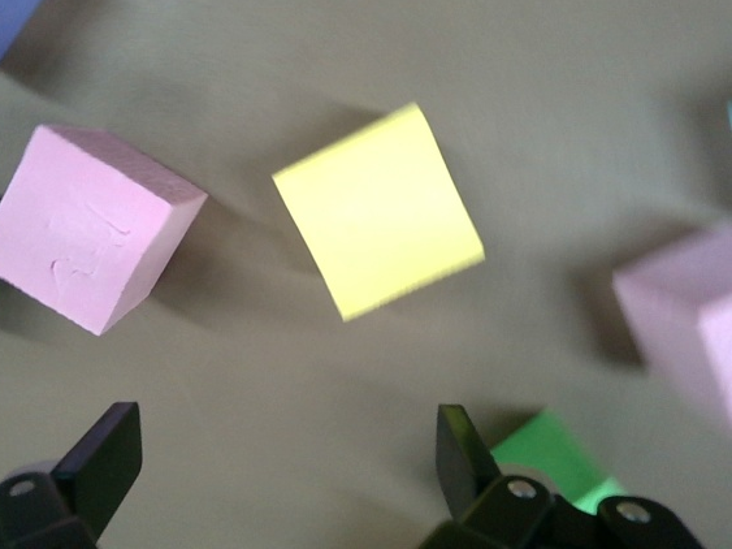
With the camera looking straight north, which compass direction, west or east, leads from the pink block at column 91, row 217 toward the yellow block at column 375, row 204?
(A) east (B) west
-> A
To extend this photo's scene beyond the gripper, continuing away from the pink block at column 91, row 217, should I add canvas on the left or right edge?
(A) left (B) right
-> B
